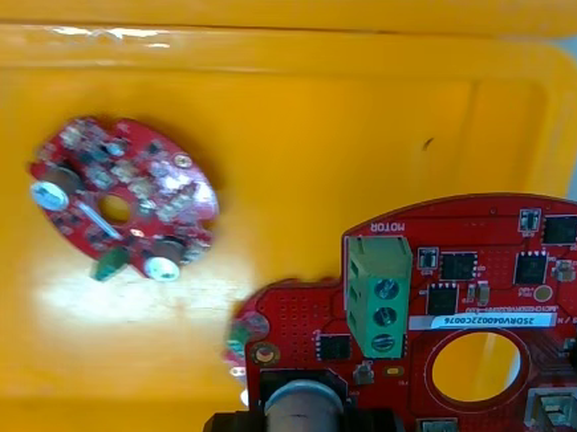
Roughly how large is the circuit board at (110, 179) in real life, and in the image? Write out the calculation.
Physical size: about 8.9 cm
Edge pixels: (61, 130), (191, 260)
Apparent size = sqrt((191 - 61)^2 + (260 - 130)^2) = 184 px
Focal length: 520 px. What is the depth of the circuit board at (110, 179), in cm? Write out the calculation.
Distance from the camera = focal length * physical size / apparent size = 520 * 8.9 / 184 = 25.2 cm
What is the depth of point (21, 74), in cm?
23.7
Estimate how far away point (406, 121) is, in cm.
25.3
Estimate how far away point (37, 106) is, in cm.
24.4
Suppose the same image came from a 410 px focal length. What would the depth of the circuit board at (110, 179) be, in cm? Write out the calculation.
Distance from the camera = focal length * physical size / apparent size = 410 * 8.9 / 184 = 19.8 cm
